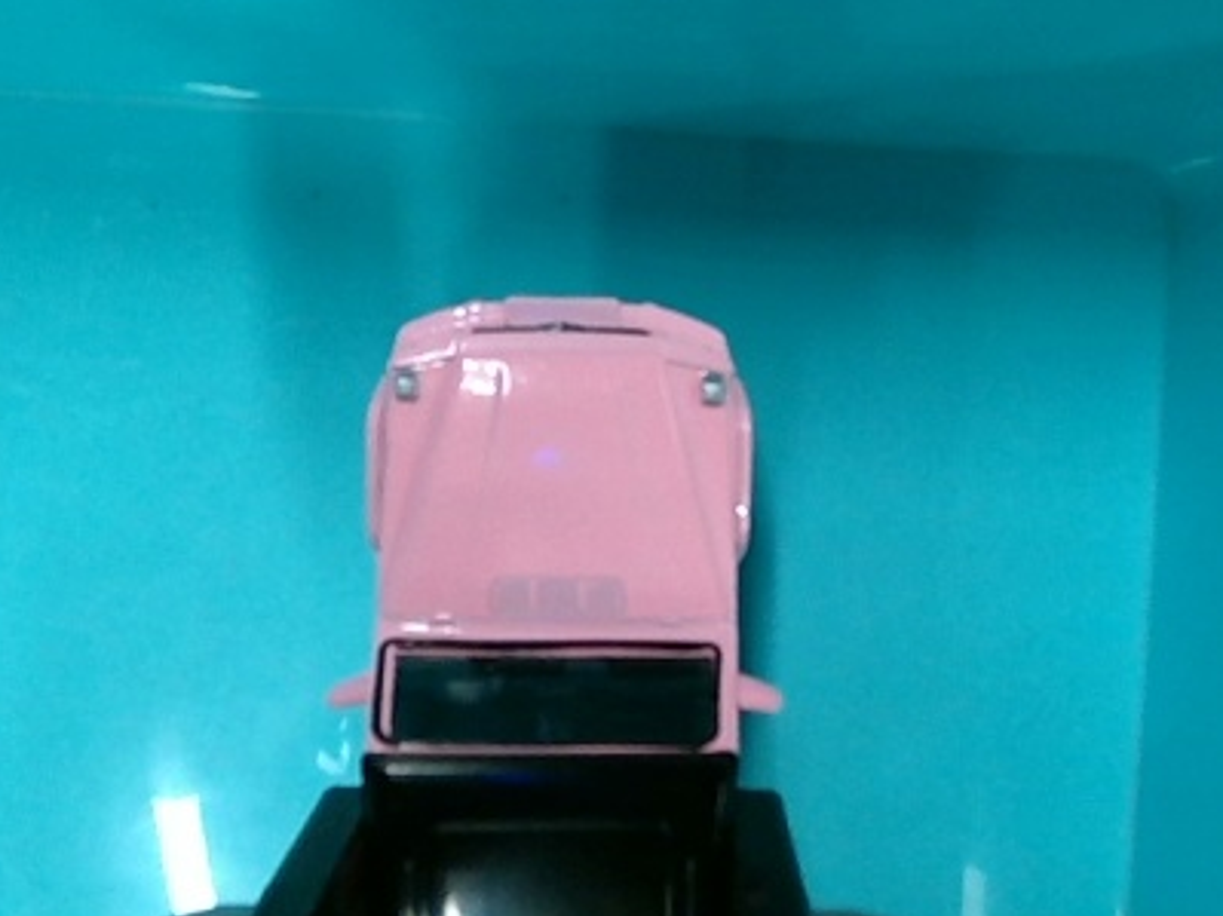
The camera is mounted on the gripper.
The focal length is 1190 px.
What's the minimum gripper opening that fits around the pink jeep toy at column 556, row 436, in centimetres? 5.1 centimetres
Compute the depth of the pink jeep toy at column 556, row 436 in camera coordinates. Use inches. 6.4 inches
